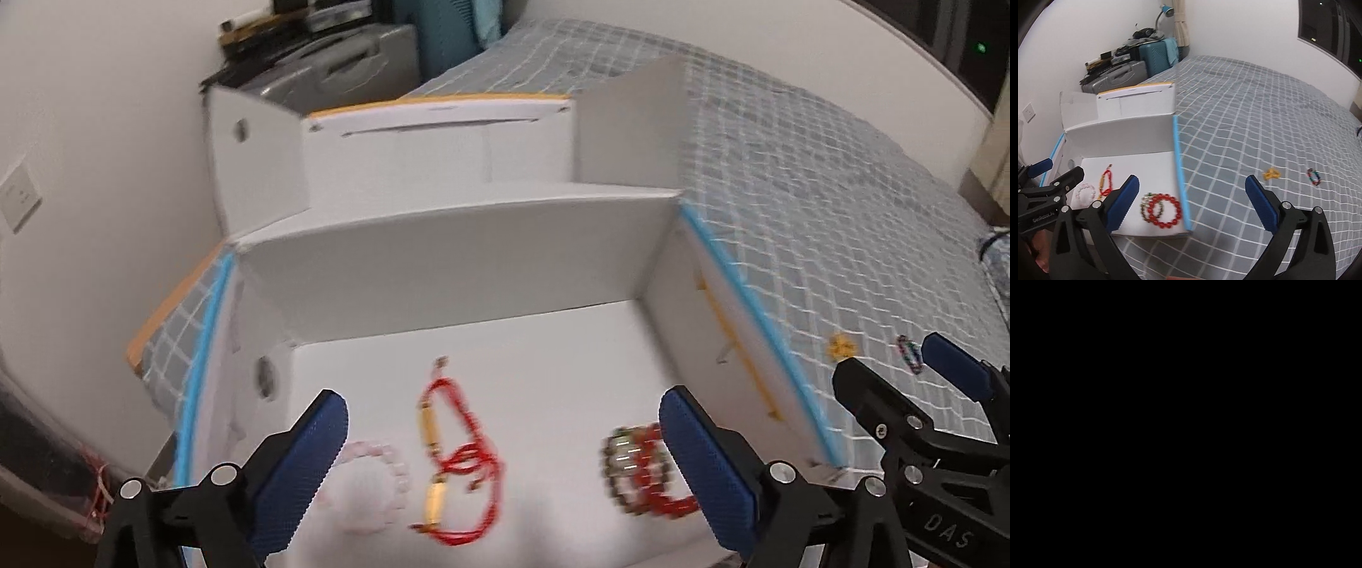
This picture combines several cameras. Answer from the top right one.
How far off is the white box seen at column 1130, row 138 from whoever took this picture? Reply in plain English.
Judging by eye, the white box seen at column 1130, row 138 is 30.5 centimeters from the camera.
How distant is the checked bedspread seen at column 1254, row 107 from the white box seen at column 1130, row 138? Reply in plain English.
Measured point to point, the white box seen at column 1130, row 138 and the checked bedspread seen at column 1254, row 107 are 53.7 centimeters apart.
Check whether the spot at column 1135, row 206 lies at a greater depth than the checked bedspread seen at column 1254, row 107.
No
What is the direct line distance between the spot at column 1104, row 157 and the spot at column 1197, row 198? Reply in plain English.
The distance from the spot at column 1104, row 157 to the spot at column 1197, row 198 is 29.5 centimeters.
Tell me the distance from the viewpoint to the spot at column 1233, row 230. Reply in plain English.
The z-distance from the camera to the spot at column 1233, row 230 is 21.3 centimeters.
The spot at column 1114, row 66 further away than the spot at column 1197, row 198?
Yes
Say whether the spot at column 1104, row 157 is located less than 20 centimeters from the camera that shot this.
No
